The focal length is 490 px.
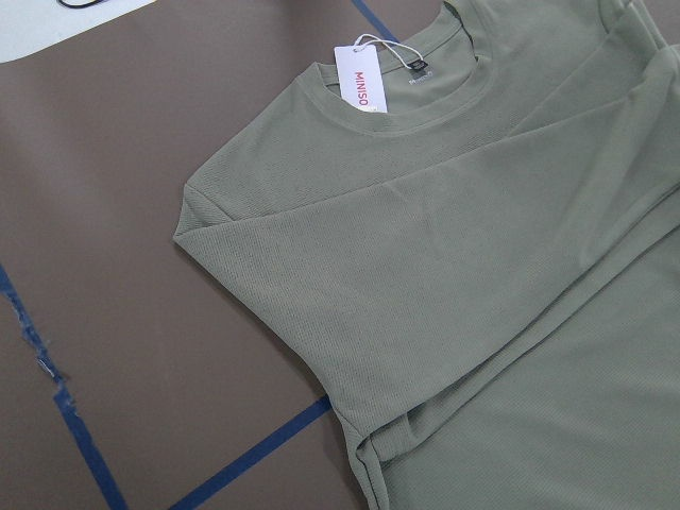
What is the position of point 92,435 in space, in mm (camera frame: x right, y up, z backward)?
(-168, -120, -335)

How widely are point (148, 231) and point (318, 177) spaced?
144 millimetres

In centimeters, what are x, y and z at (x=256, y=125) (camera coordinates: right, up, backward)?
(-7.4, 11.6, -43.5)

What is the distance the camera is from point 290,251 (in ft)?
1.294

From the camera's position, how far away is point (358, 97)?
17.91 inches

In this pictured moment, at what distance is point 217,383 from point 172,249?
0.111 m

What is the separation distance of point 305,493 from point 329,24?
41.7 centimetres

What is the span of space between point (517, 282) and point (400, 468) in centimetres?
17.1

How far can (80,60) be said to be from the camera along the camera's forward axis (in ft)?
1.457

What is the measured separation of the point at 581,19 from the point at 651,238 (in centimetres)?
25.4

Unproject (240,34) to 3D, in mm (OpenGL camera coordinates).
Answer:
(-95, 213, -471)

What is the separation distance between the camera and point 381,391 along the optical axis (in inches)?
14.08

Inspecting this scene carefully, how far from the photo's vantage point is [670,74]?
19.59 inches

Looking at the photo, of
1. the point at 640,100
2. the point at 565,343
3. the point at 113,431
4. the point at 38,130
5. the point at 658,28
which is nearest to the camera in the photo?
the point at 113,431

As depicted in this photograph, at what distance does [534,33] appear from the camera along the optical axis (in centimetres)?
50.5

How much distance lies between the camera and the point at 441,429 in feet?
1.168

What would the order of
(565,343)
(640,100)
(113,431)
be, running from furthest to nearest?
(640,100), (565,343), (113,431)

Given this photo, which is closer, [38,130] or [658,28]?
[38,130]

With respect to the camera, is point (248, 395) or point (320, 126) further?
point (320, 126)

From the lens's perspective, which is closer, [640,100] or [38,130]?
[38,130]

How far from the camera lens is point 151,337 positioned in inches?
14.22

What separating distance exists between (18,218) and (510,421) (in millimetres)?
406

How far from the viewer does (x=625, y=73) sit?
1.627 feet
